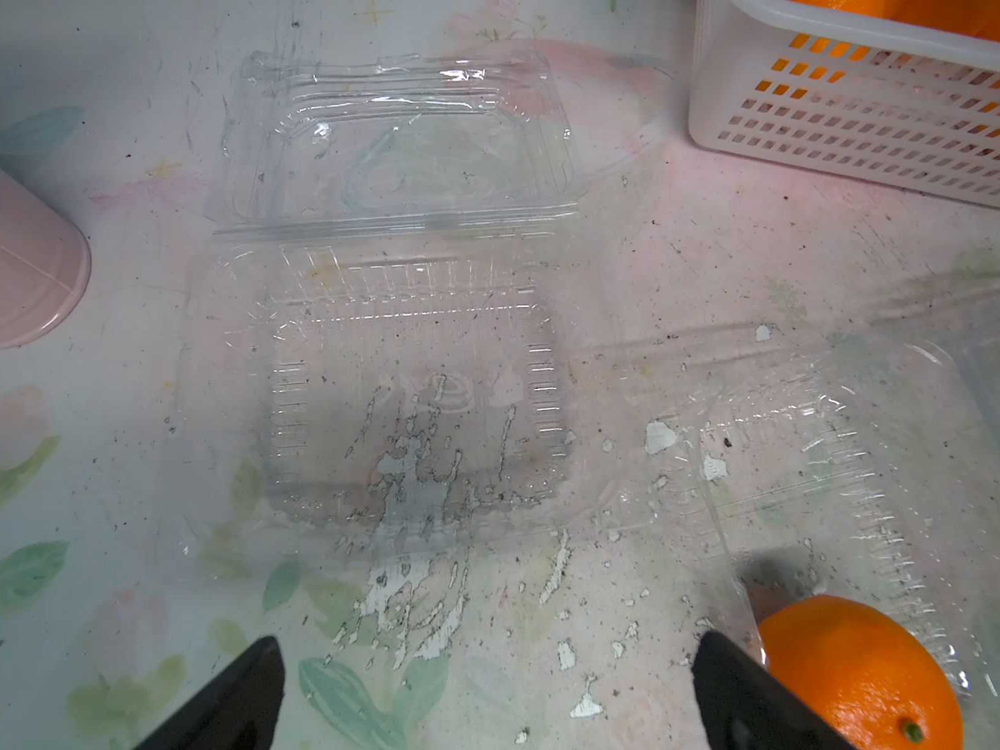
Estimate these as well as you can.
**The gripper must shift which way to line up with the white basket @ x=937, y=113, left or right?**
Right!

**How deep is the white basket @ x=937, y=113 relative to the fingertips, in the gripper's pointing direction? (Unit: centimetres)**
That'd be 22.7 centimetres.

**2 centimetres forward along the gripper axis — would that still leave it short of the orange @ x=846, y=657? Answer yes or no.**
Yes.

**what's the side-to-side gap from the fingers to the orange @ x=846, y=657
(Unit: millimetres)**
My estimate is 154 millimetres to the right.

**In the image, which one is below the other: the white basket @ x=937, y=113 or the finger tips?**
The finger tips appear below the white basket @ x=937, y=113 in the image.

